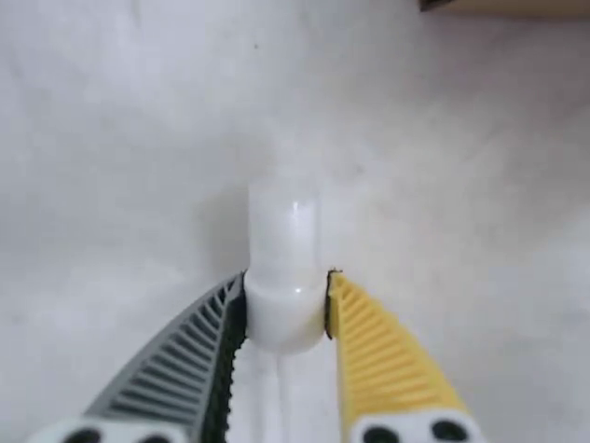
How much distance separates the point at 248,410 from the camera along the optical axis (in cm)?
14.9

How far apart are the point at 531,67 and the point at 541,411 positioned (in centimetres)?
12.2

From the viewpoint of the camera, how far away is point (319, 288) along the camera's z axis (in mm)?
117

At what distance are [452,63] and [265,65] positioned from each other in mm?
54

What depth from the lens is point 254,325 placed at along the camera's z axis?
116 mm

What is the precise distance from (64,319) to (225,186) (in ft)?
0.228

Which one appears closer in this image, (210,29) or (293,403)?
(210,29)

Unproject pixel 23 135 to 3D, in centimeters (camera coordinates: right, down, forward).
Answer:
(-7.9, -2.5, 12.4)

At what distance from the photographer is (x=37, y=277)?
0.441 feet

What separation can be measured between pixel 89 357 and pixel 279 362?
64 millimetres

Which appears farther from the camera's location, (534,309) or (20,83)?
(534,309)

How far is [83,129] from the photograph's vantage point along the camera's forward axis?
124mm

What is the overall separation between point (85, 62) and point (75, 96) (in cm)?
1.0

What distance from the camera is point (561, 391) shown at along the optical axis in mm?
153

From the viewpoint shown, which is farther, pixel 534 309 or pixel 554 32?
pixel 534 309

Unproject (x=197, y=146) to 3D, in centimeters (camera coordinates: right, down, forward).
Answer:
(-2.9, -2.2, 12.6)

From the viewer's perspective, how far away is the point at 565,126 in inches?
5.03

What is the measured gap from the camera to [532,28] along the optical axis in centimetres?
12.0

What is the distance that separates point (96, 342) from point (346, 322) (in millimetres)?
87

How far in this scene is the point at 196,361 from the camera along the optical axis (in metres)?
0.092

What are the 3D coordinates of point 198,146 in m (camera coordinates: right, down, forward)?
(-0.029, -0.022, 0.126)
